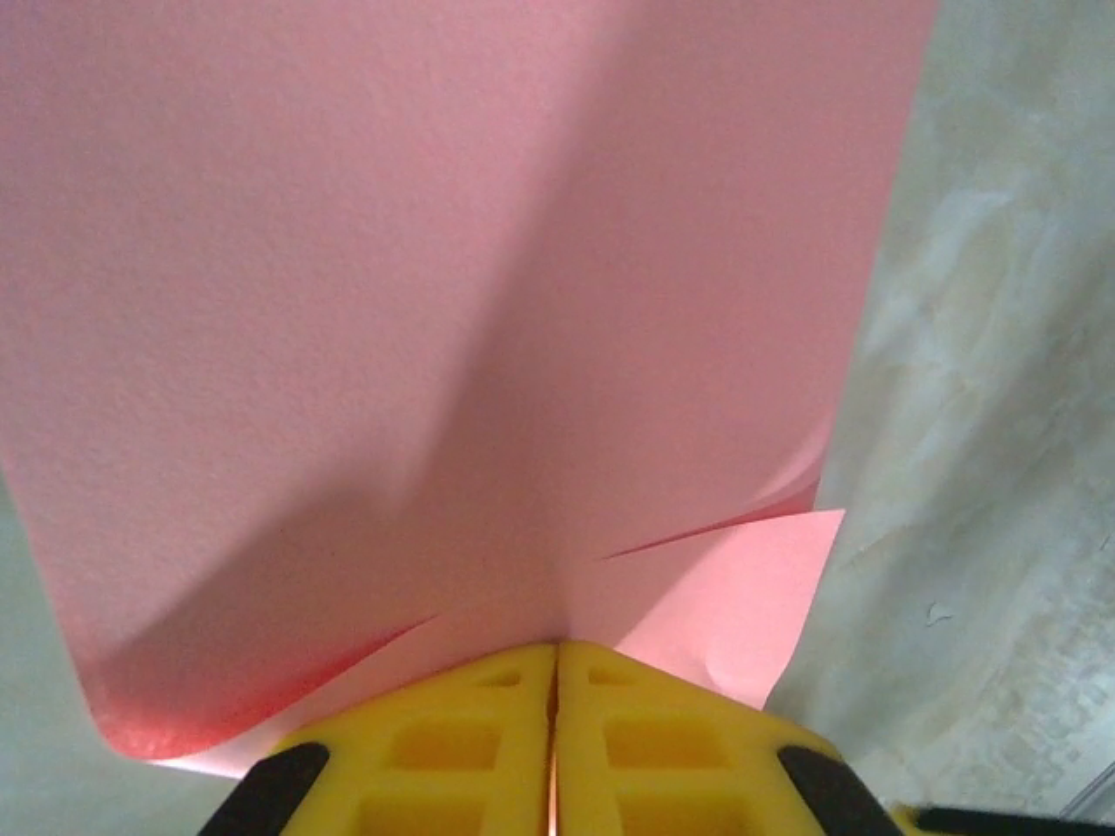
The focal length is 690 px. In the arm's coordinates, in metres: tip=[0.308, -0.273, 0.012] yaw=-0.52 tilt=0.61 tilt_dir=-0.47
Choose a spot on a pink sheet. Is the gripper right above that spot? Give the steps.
Pink sheet: pixel (412, 309)
Spot straight below the gripper: (551, 673)
Gap right in the picture ≈ -0.016 m
Gap up in the picture ≈ 0.053 m
Picture right, in the arm's axes = (cos(yaw), sin(yaw)) = (cos(-0.52), sin(-0.52)) = (0.868, -0.497)
Picture up, in the arm's axes = (-sin(yaw), cos(yaw)) = (0.497, 0.868)
Move = gap right · picture right + gap up · picture up = -0.016 · (0.868, -0.497) + 0.053 · (0.497, 0.868) = (0.012, 0.054) m
New position = tip + move = (0.308, -0.273) + (0.012, 0.054) = (0.320, -0.219) m
Length of the move = √(0.012² + 0.054²) = 0.055 m
Lined up (within 0.02 m)? 0.055 ≥ 0.02, so no
